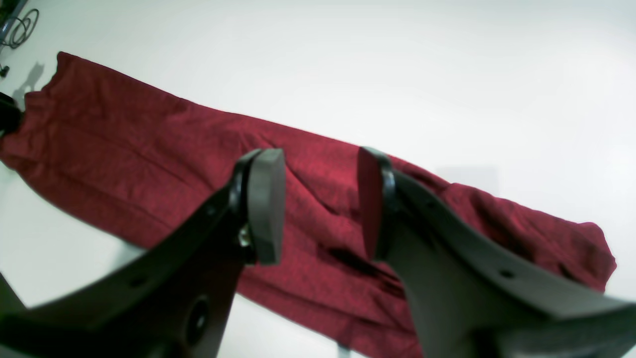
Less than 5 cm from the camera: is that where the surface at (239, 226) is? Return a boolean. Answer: false
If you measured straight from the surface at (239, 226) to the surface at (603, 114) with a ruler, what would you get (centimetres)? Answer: I get 31.6 cm.
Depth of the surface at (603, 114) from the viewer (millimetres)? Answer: Roughly 231 mm.
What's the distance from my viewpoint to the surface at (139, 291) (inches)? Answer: Approximately 2.0 in.
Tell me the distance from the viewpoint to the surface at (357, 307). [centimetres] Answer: About 22.8 cm from the camera.
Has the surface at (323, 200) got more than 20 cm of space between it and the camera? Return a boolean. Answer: true
